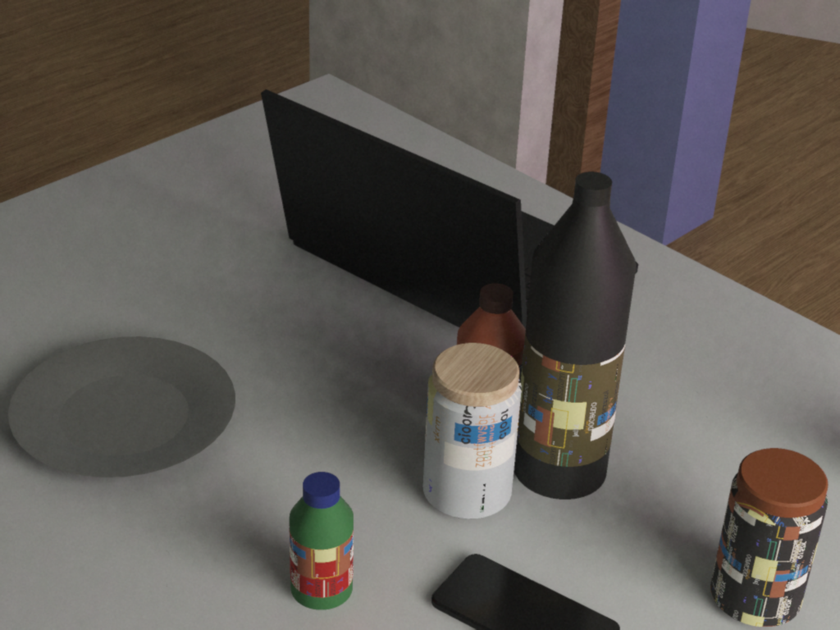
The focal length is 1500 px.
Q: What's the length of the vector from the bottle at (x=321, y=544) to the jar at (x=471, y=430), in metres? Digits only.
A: 0.17
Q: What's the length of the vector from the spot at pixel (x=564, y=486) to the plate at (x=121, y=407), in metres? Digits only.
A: 0.43
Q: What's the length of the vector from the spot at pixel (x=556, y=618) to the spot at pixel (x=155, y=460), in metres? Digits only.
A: 0.40
